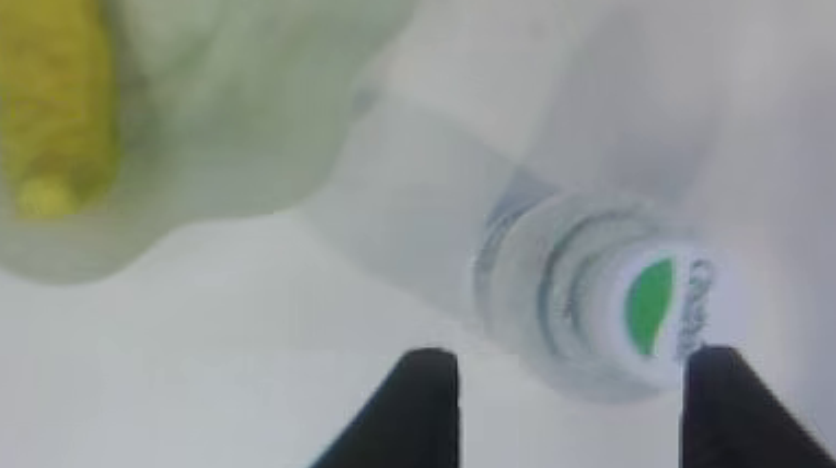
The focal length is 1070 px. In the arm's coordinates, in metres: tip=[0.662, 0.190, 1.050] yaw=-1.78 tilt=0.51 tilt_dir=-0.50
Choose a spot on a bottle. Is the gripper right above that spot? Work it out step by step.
Bottle: pixel (594, 289)
Going straight down, the gripper lands at: (442, 319)
Gap right in the image ≈ 0.023 m
Gap up in the image ≈ 0.013 m
Image right, in the arm's axes = (cos(yaw), sin(yaw)) = (cos(-1.78), sin(-1.78)) = (-0.208, -0.978)
Image up, in the arm's axes = (-sin(yaw), cos(yaw)) = (0.978, -0.208)
Move = gap right * image right + gap up * image up = 0.023 * (-0.208, -0.978) + 0.013 * (0.978, -0.208) = (0.008, -0.025) m
New position = tip + move = (0.662, 0.190) + (0.008, -0.025) = (0.670, 0.165) m
Length of the move = sqrt(0.008^2 + (-0.025)^2) = 0.026 m
Lined up (within 0.02 m)? 0.026 >= 0.02, so no
